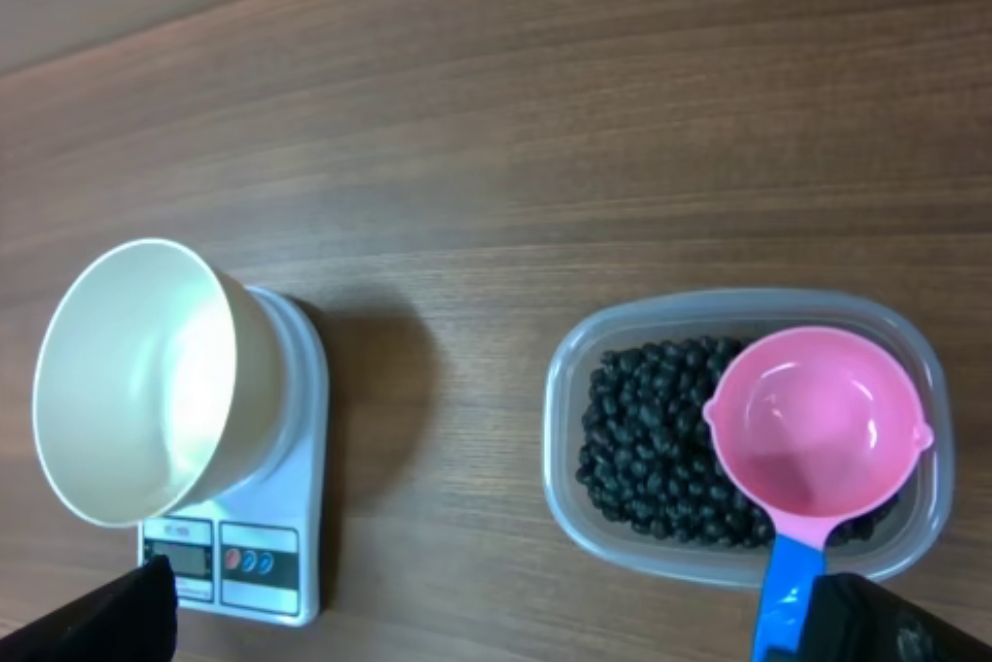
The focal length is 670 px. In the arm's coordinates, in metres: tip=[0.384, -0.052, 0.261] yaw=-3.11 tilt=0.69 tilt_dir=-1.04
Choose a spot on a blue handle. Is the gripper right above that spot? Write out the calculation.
Blue handle: pixel (780, 607)
Spot straight below the gripper: (682, 515)
Offset right in the picture: about 0.039 m
Offset up in the picture: about -0.031 m
Picture right, in the arm's axes = (cos(yaw), sin(yaw)) = (cos(-3.11), sin(-3.11)) = (-1.000, -0.032)
Picture up, in the arm's axes = (-sin(yaw), cos(yaw)) = (0.032, -1.000)
Move = offset right * picture right + offset up * picture up = 0.039 * (-1.000, -0.032) + (-0.031) * (0.032, -1.000) = (-0.040, 0.030) m
Goal = tip + move = (0.384, -0.052) + (-0.040, 0.030) = (0.344, -0.022) m
Distance to move = sqrt((-0.040)^2 + 0.030^2) = 0.050 m
Lined up (within 0.02 m)? 0.050 >= 0.02, so no
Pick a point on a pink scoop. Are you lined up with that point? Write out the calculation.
Pink scoop: pixel (811, 411)
Spot straight below the gripper: (682, 515)
Offset right in the picture: about 0.054 m
Offset up in the picture: about 0.043 m
Picture right, in the arm's axes = (cos(yaw), sin(yaw)) = (cos(-3.11), sin(-3.11)) = (-1.000, -0.032)
Picture up, in the arm's axes = (-sin(yaw), cos(yaw)) = (0.032, -1.000)
Move = offset right * picture right + offset up * picture up = 0.054 * (-1.000, -0.032) + 0.043 * (0.032, -1.000) = (-0.053, -0.045) m
Goal = tip + move = (0.384, -0.052) + (-0.053, -0.045) = (0.331, -0.097) m
Distance to move = sqrt((-0.053)^2 + (-0.045)^2) = 0.070 m
Lined up (within 0.02 m)? 0.070 >= 0.02, so no
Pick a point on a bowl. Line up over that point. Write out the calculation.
Bowl: pixel (743, 312)
Spot straight below the gripper: (682, 515)
Offset right in the picture: about 0.031 m
Offset up in the picture: about 0.086 m
Picture right, in the arm's axes = (cos(yaw), sin(yaw)) = (cos(-3.11), sin(-3.11)) = (-1.000, -0.032)
Picture up, in the arm's axes = (-sin(yaw), cos(yaw)) = (0.032, -1.000)
Move = offset right * picture right + offset up * picture up = 0.031 * (-1.000, -0.032) + 0.086 * (0.032, -1.000) = (-0.028, -0.087) m
Goal = tip + move = (0.384, -0.052) + (-0.028, -0.087) = (0.356, -0.139) m
Distance to move = sqrt((-0.028)^2 + (-0.087)^2) = 0.091 m
Lined up to begin with (within 0.02 m)? 0.091 >= 0.02, so no
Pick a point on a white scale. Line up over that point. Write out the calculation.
White scale: pixel (240, 539)
Spot straight below the gripper: (682, 515)
Offset right in the picture: about -0.286 m
Offset up in the picture: about -0.027 m
Picture right, in the arm's axes = (cos(yaw), sin(yaw)) = (cos(-3.11), sin(-3.11)) = (-1.000, -0.032)
Picture up, in the arm's axes = (-sin(yaw), cos(yaw)) = (0.032, -1.000)
Move = offset right * picture right + offset up * picture up = -0.286 * (-1.000, -0.032) + (-0.027) * (0.032, -1.000) = (0.285, 0.036) m
Goal = tip + move = (0.384, -0.052) + (0.285, 0.036) = (0.669, -0.016) m
Distance to move = sqrt(0.285^2 + 0.036^2) = 0.287 m
Lined up to begin with (within 0.02 m)? 0.287 >= 0.02, so no
